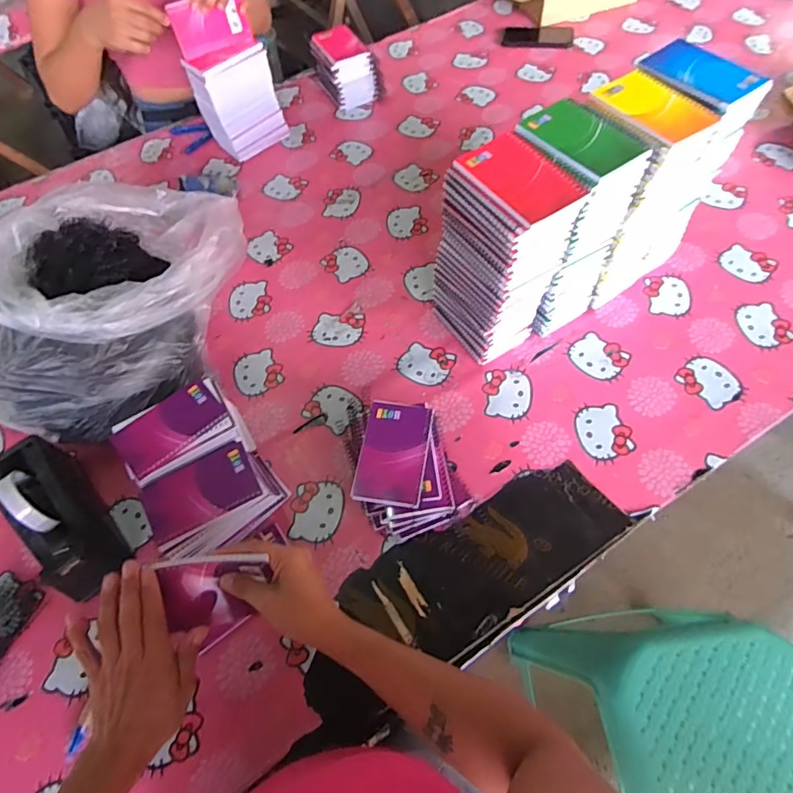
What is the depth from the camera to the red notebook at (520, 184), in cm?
54.0
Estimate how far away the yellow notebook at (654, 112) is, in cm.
58.3
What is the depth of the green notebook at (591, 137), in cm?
56.6
